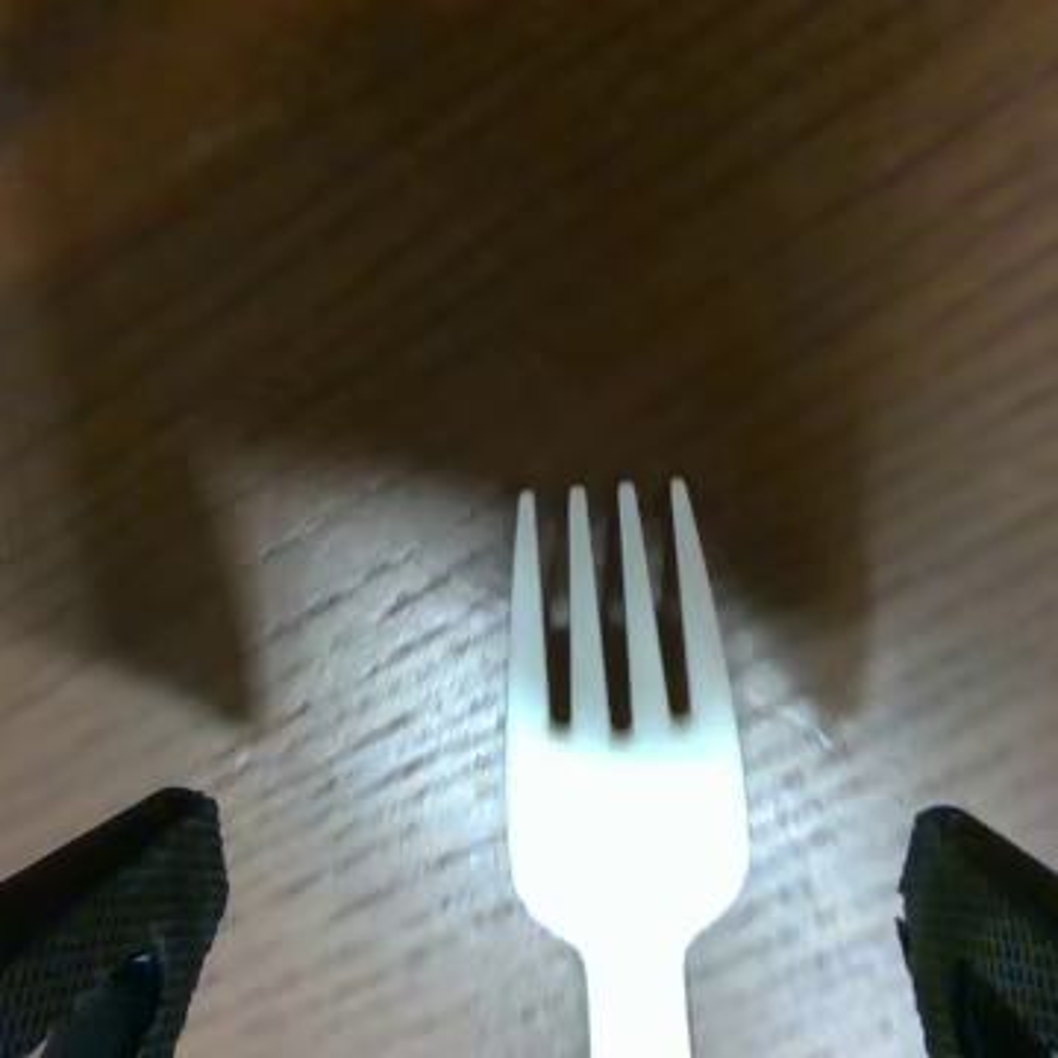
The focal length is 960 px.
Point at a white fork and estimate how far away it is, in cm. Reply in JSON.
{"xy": [627, 797], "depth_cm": 9.8}
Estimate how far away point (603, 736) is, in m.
0.098
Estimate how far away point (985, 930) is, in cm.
7.8
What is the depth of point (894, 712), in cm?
10.9
